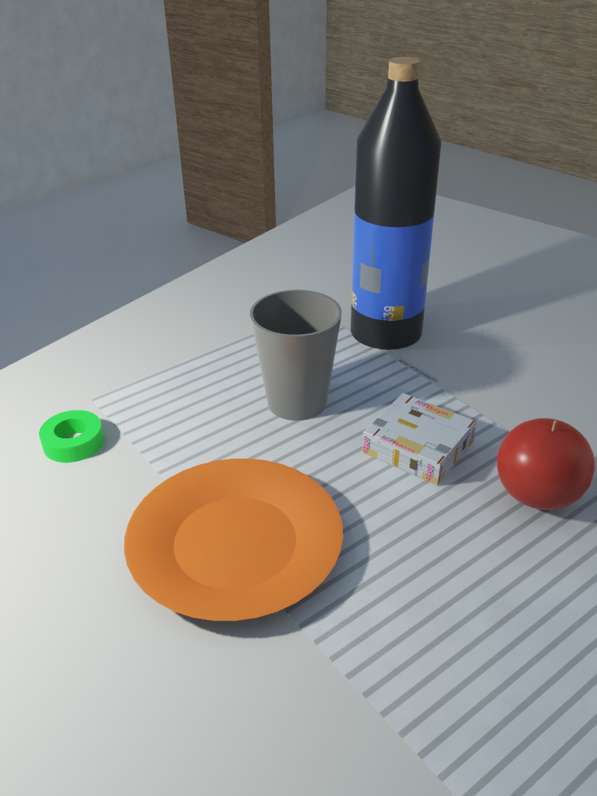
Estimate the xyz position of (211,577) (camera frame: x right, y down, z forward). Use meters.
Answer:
(-0.071, 0.147, 0.620)

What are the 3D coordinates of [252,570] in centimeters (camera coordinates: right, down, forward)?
(-3.8, 14.2, 62.6)

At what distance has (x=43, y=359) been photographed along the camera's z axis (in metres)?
0.890

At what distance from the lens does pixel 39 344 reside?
239.1 centimetres

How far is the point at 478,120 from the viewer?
12.213 feet

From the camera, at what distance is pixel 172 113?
3.647m

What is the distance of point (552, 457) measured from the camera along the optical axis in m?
0.636

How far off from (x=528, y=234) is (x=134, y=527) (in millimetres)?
788

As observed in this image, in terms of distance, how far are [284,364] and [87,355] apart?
0.284m

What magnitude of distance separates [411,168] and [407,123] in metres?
0.043

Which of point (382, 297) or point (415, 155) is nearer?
point (415, 155)

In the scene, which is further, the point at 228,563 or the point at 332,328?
the point at 332,328

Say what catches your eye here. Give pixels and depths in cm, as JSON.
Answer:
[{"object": "bottle", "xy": [394, 213], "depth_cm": 79.5}, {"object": "cup", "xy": [298, 356], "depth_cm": 73.0}]

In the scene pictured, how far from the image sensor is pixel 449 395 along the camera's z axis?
32.41 inches

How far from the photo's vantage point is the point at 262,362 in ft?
2.494

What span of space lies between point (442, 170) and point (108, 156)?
1.562 metres

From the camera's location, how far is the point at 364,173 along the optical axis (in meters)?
0.789

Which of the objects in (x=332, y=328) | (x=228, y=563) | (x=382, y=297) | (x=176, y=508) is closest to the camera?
(x=228, y=563)
